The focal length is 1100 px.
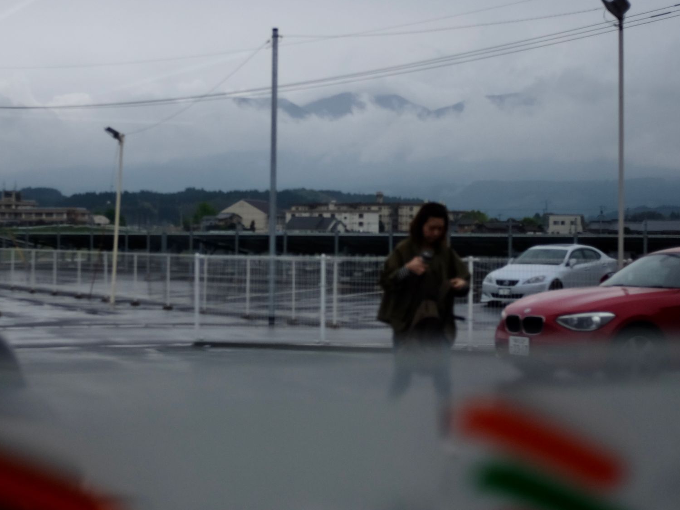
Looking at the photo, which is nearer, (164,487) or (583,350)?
(164,487)

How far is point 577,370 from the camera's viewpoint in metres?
3.40

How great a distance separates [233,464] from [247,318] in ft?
63.0

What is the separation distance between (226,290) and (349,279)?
143 inches

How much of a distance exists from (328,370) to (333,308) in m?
16.7

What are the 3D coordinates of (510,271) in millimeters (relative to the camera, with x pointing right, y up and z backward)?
(3724, -372, -24351)

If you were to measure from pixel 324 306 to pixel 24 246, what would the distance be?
24763mm

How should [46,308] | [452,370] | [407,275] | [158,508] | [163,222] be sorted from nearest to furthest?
[158,508]
[452,370]
[407,275]
[46,308]
[163,222]

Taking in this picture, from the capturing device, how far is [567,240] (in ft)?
133

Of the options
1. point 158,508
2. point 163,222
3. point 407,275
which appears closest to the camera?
point 158,508

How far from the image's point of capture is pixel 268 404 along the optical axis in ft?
8.92

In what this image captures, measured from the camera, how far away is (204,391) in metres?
2.73

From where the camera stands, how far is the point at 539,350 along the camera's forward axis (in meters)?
3.80

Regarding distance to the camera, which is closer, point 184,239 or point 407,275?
point 407,275

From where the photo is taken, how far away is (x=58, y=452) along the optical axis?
228 centimetres

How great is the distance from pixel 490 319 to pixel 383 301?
1245 cm

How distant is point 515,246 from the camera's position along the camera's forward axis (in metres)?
59.9

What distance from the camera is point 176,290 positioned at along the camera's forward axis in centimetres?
2553

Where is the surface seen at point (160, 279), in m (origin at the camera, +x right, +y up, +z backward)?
(-4.36, -0.60, -26.54)

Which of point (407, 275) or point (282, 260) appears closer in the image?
point (407, 275)

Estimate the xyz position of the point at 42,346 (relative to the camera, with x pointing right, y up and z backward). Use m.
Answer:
(-4.42, -1.36, -16.14)

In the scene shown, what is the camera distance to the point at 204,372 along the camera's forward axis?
2.88 meters

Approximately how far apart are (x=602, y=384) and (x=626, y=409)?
105mm
